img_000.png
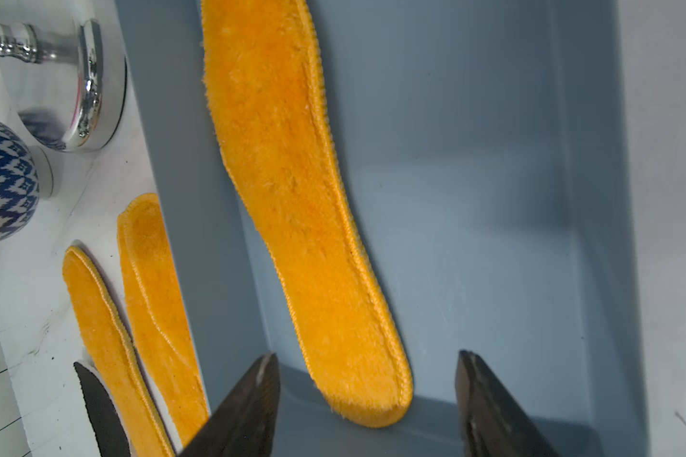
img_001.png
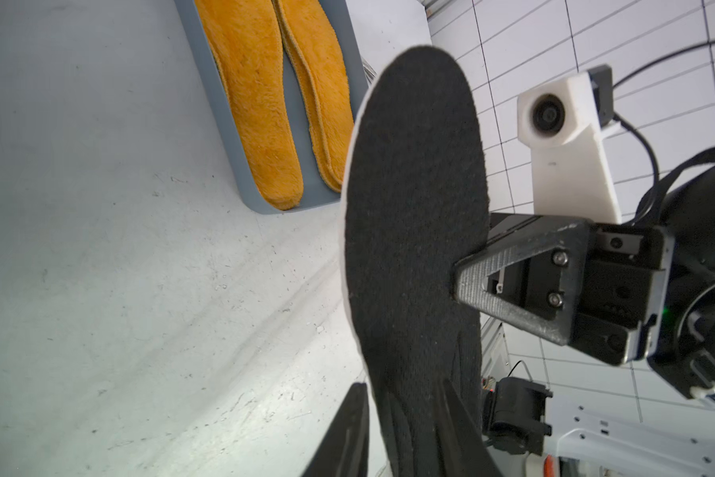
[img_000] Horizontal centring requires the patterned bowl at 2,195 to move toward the right.
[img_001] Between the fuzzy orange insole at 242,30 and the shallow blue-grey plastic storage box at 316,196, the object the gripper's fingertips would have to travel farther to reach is the fuzzy orange insole.
